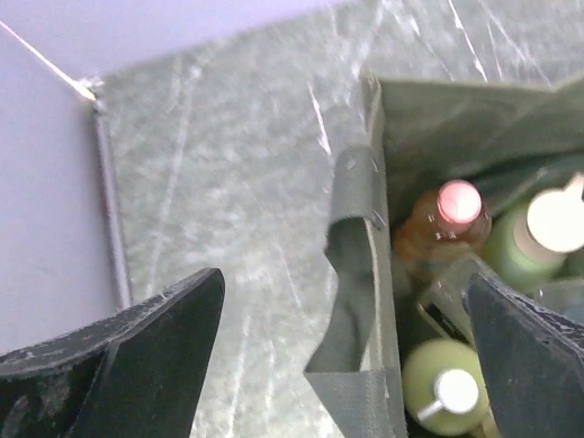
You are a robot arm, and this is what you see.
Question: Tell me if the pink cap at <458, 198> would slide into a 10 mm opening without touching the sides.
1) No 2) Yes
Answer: 1

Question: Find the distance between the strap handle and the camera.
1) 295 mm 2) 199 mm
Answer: 2

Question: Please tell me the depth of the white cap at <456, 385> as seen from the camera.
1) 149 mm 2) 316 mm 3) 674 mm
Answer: 2

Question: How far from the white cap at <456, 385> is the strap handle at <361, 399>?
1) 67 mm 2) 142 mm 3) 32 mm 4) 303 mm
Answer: 2

